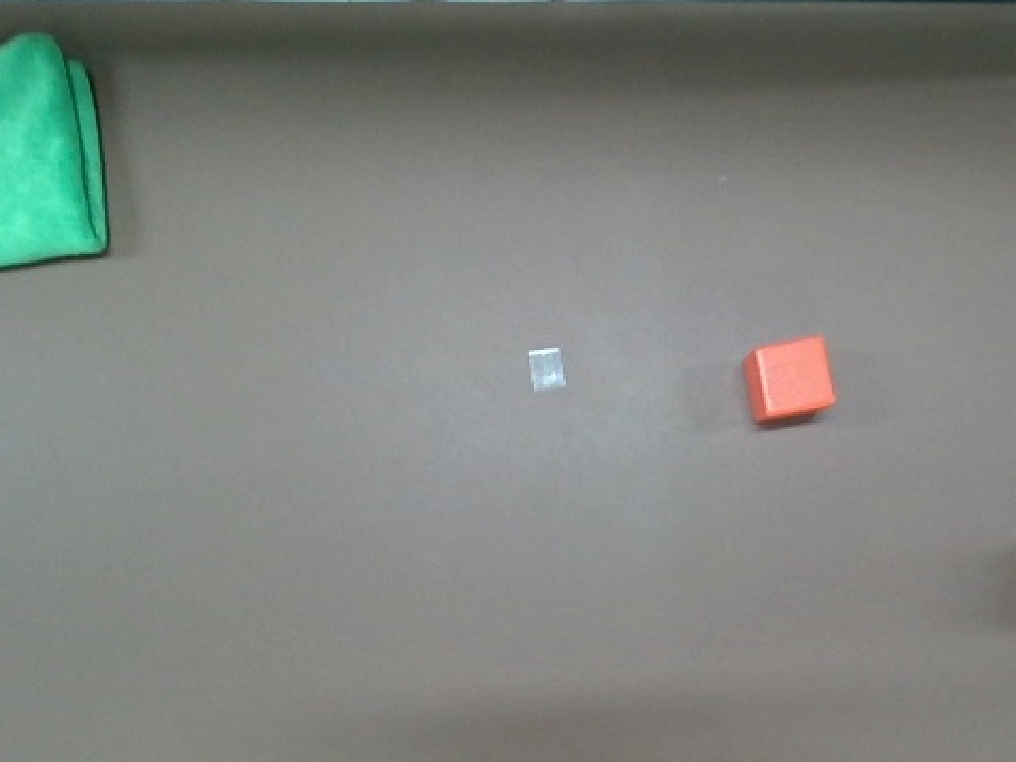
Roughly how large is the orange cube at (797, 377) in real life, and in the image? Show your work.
Actual span ≈ 5.6 cm
Endpoints: (750, 387), (829, 372)
Span in the image = √((829 − 750)² + (387 − 372)²) = 80 px
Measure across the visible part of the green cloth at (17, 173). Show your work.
Actual span ≈ 15.0 cm
Endpoints: (9, 42), (24, 264)
Span in the image = √((24 − 9)² + (264 − 42)²) = 223 px
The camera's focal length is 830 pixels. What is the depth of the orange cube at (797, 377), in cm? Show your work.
Depth = focal length × actual span ÷ span in the image = 830 × 5.6 ÷ 80 = 58.1 cm
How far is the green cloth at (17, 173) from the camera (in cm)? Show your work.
Depth = focal length × actual span ÷ span in the image = 830 × 15.0 ÷ 223 = 55.8 cm
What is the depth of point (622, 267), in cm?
62.3
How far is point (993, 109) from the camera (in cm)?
63.3
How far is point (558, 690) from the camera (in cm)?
61.8
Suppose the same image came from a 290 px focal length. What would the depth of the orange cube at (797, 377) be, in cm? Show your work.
Depth = focal length × actual span ÷ span in the image = 290 × 5.6 ÷ 80 = 20.3 cm
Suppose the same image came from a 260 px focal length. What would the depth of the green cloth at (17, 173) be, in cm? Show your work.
Depth = focal length × actual span ÷ span in the image = 260 × 15.0 ÷ 223 = 17.5 cm
